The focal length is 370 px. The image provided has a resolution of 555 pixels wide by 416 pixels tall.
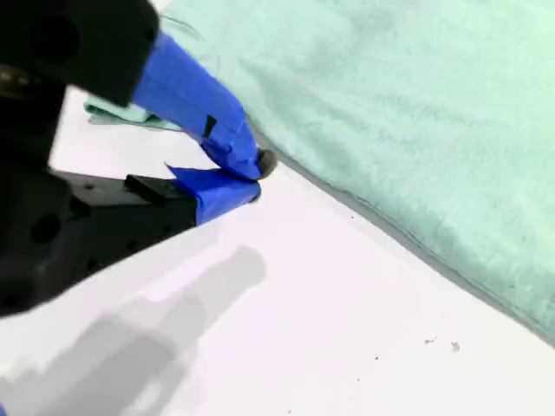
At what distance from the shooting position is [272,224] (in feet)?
0.544

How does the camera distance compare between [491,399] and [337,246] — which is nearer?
[491,399]

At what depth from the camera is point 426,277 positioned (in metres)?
0.135

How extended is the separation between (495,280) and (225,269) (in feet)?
0.330

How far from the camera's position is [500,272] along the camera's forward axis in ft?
0.419

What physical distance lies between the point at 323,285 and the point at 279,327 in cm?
2.3

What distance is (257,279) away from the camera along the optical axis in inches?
5.86

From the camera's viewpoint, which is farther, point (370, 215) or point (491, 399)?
point (370, 215)

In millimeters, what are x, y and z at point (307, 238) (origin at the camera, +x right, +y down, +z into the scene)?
(4, 18, 157)

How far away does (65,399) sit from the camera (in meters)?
0.133

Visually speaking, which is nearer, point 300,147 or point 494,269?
point 494,269

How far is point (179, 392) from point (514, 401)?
10.1 cm

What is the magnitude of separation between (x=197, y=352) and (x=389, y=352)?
0.067 metres

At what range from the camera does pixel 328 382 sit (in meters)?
0.118

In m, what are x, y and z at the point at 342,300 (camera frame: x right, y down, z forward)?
(0.017, 0.040, 0.135)

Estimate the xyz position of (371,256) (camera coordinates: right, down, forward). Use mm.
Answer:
(29, 24, 145)

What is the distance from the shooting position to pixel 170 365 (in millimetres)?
133

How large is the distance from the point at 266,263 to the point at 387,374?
0.205 feet

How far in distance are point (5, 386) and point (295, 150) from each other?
15.3 centimetres

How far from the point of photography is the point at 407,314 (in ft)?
0.418

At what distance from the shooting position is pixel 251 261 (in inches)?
6.12
